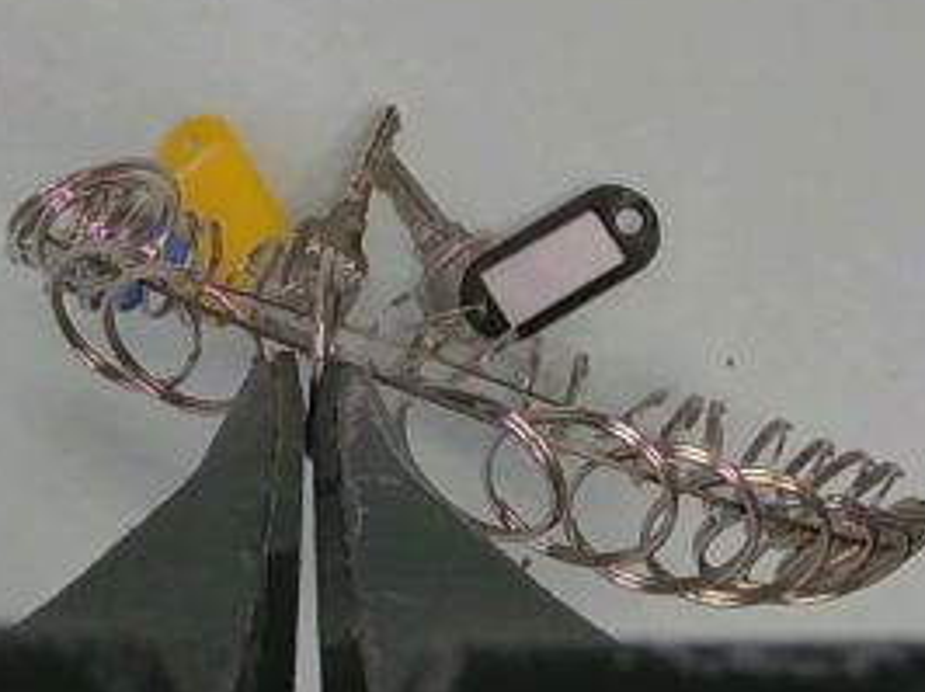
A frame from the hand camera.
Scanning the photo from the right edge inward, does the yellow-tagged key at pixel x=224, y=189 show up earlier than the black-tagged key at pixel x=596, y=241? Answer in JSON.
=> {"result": "no"}
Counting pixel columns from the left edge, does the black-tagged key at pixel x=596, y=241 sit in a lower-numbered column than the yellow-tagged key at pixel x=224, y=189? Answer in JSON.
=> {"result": "no"}
